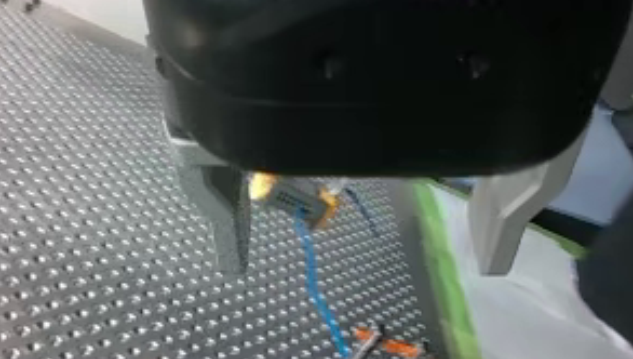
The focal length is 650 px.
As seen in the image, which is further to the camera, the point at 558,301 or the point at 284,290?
the point at 558,301

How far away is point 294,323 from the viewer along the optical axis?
0.54 m

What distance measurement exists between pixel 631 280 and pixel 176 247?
65.3 centimetres

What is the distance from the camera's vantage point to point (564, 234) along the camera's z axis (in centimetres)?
106.7

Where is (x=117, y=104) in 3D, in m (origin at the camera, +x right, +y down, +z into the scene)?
(-0.211, -0.079, 0.706)

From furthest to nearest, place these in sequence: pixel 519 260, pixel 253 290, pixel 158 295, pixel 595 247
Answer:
pixel 595 247 > pixel 519 260 > pixel 253 290 > pixel 158 295

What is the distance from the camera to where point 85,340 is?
0.42 metres

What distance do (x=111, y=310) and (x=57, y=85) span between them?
1.032 feet

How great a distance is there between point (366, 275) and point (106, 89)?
1.130ft

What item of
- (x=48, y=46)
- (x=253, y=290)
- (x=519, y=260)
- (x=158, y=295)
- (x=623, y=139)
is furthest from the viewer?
(x=623, y=139)

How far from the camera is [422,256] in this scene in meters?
0.75

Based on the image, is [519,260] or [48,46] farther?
[519,260]

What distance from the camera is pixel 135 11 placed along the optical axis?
98.3cm

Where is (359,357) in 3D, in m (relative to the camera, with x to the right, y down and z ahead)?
(0.020, 0.081, 0.295)

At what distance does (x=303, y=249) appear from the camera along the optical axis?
0.64m

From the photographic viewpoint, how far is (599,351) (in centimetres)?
80.9

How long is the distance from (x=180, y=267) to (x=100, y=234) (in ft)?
0.22

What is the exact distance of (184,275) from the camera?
0.53 m

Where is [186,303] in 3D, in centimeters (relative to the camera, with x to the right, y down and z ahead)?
(-9.9, 9.5, 49.8)

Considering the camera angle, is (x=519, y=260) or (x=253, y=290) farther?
(x=519, y=260)

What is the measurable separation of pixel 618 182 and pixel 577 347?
19.70 inches

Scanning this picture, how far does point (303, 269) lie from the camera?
2.012 ft

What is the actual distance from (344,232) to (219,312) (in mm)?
232
